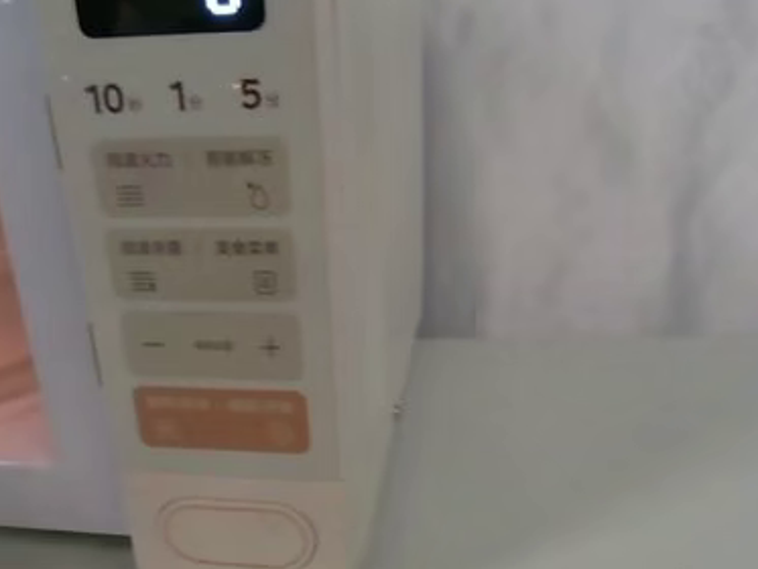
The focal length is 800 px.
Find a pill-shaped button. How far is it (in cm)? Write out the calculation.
Location: (234, 533)
Opposite edges: (160, 529), (316, 538)
Size in pixels = √((316 − 160)² + (538 − 529)²) = 156 px
True size ≈ 5.7 cm
Distance = focal length × true size / size in pixels = 800 × 5.7 / 156 = 29.2 cm
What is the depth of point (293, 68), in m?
0.213
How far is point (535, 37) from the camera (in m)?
0.526
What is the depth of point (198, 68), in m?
0.216
